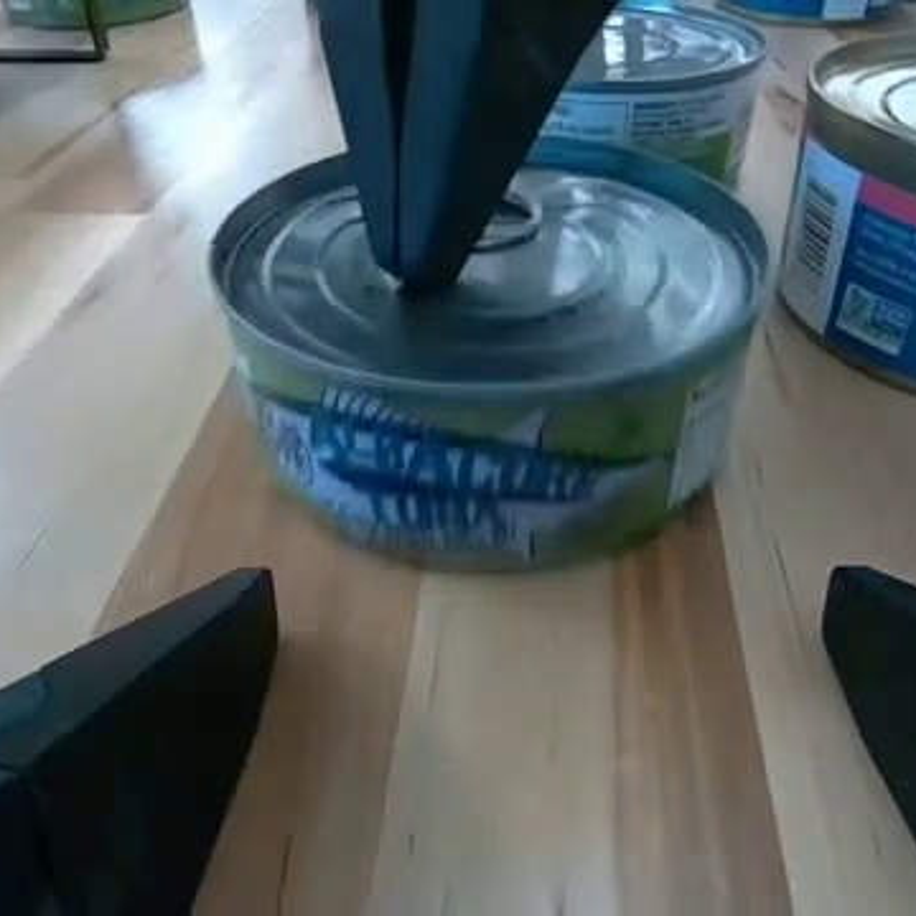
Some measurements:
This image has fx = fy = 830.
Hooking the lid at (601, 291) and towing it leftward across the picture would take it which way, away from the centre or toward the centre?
Toward the centre.
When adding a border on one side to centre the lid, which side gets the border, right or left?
Right.
